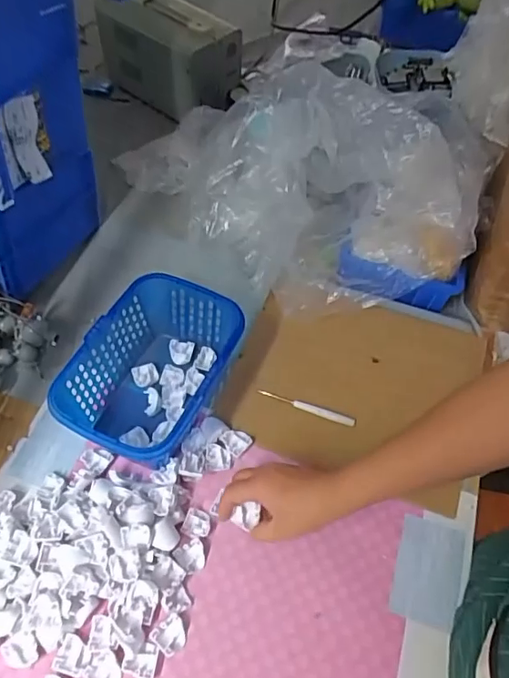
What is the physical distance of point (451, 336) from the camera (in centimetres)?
74.7

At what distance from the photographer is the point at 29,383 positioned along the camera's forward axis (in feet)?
2.251

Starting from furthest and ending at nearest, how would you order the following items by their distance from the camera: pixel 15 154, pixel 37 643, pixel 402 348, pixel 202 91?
pixel 202 91
pixel 402 348
pixel 15 154
pixel 37 643

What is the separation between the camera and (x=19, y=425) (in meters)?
0.656

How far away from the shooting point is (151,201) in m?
0.907

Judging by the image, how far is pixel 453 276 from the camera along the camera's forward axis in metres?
0.730

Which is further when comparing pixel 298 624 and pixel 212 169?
pixel 212 169

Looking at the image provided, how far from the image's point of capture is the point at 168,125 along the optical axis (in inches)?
40.21

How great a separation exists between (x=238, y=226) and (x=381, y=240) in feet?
0.684

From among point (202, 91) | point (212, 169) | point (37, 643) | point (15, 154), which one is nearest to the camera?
point (37, 643)

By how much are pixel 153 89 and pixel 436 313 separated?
650 millimetres

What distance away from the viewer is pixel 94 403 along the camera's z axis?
2.110 feet

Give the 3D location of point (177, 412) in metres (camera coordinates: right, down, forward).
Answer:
(-0.098, 0.093, 0.657)

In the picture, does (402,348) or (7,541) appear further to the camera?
(402,348)

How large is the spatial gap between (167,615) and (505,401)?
0.387 m

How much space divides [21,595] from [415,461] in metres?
0.412

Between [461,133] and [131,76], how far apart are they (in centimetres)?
59.4

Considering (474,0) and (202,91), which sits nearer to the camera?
(202,91)

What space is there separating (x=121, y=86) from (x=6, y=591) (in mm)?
899

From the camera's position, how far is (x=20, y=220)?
645mm

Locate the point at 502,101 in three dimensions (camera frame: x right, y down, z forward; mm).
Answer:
(369, -354, 789)

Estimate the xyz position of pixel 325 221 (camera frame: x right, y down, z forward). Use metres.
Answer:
(0.105, -0.173, 0.774)

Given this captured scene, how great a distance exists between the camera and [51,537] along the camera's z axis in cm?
54.0
